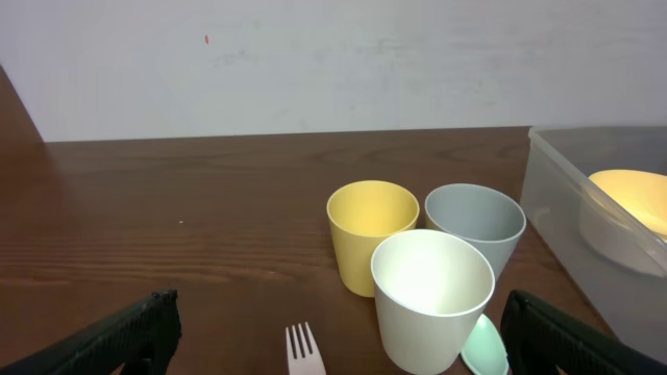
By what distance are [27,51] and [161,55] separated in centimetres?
21.4

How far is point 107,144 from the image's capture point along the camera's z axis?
2.005ft

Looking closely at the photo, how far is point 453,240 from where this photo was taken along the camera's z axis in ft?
0.781

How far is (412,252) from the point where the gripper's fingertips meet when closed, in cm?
16.8

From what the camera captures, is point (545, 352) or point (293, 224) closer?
point (545, 352)

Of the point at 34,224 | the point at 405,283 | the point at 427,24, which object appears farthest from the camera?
the point at 427,24

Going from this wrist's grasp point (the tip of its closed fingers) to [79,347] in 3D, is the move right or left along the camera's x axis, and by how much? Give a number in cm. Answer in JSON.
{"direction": "left", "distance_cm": 4.9}

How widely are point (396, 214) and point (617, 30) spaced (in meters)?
0.492

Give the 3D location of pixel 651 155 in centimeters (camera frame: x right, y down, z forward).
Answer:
(33.6, -3.5, 35.4)

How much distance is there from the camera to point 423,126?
0.596m

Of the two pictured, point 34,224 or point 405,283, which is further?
point 34,224

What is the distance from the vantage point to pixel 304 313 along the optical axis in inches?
11.42

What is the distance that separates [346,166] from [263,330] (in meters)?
0.283

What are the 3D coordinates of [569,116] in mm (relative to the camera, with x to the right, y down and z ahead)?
(407, -125, 579)

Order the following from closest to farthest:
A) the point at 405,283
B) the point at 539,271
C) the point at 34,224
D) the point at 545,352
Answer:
the point at 545,352, the point at 405,283, the point at 539,271, the point at 34,224

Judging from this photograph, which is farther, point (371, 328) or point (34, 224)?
point (34, 224)

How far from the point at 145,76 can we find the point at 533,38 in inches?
24.31

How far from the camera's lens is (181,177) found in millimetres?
497

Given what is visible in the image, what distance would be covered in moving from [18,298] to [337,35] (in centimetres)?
49.4

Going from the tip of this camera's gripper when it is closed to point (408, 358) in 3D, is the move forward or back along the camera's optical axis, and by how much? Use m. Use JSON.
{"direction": "forward", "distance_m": 0.131}

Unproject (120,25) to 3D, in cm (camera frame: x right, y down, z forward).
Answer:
(-32.6, -24.9, 51.1)

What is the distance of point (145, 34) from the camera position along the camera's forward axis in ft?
1.700

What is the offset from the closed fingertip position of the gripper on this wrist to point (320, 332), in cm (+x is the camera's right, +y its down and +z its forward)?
(-1.0, 8.3, 17.9)

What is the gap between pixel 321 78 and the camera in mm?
551

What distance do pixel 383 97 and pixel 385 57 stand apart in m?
0.064

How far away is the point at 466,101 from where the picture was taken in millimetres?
569

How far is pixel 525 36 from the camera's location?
0.510m
